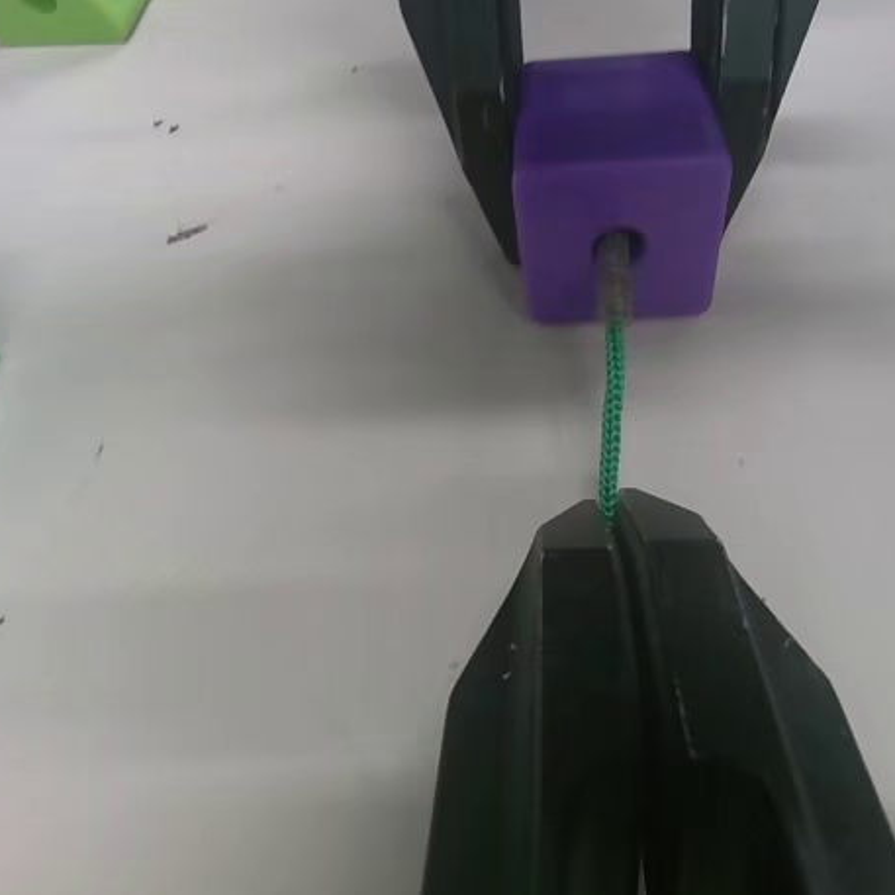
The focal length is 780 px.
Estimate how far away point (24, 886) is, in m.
0.087
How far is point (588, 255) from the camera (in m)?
0.114
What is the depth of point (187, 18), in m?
0.182
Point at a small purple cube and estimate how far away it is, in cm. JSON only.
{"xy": [623, 149], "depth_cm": 10.3}
